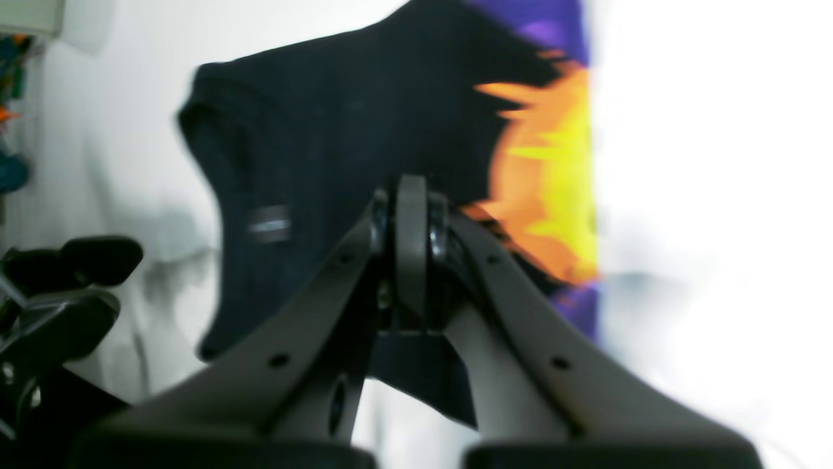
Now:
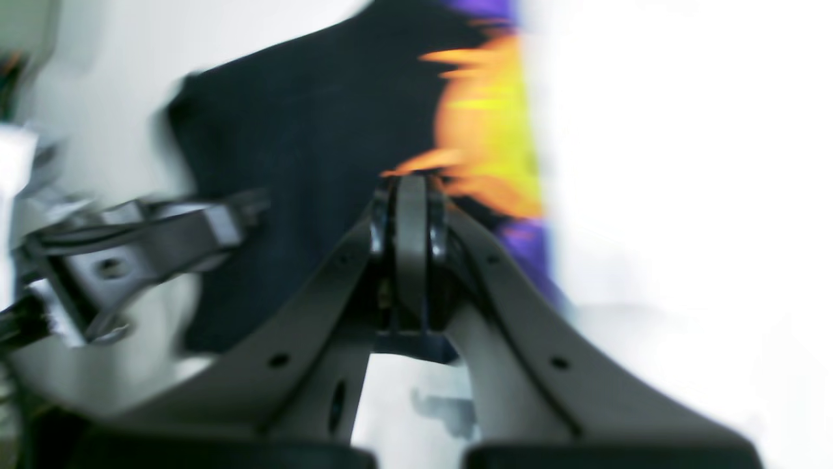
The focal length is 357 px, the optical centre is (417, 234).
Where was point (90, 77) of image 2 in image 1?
[98, 63]
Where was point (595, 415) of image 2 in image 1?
on the gripper
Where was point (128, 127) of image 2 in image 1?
[138, 120]
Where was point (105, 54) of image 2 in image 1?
[113, 39]
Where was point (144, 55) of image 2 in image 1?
[154, 43]
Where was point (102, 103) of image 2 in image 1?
[111, 92]
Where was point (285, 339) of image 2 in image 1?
on the gripper
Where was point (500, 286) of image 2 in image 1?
on the gripper
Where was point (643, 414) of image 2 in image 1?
on the gripper
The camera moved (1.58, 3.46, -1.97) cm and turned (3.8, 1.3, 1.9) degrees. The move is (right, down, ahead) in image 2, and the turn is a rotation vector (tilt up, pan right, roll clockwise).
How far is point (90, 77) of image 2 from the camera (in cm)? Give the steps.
In image 1: (98, 63)
Lens distortion: small
Without the rotation = (98, 63) rotated by (-3.8, -1.3, -1.9) degrees = (87, 99)
Disparity in y = 99 - 77 = 22 px
Pixels from centre = 99 - 234 = -135 px
Depth = (focal length * move down - pixels from centre * move ahead) / disparity = (357 * 3.46 - (-135) * (-1.97)) / 22 = (1235.22 - 265.95) / 22 = 969.27 / 22 = 44.1 cm
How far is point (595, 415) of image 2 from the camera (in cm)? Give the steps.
In image 1: it moves with the camera, so can't triangulate
Depth ~ 4.9 cm
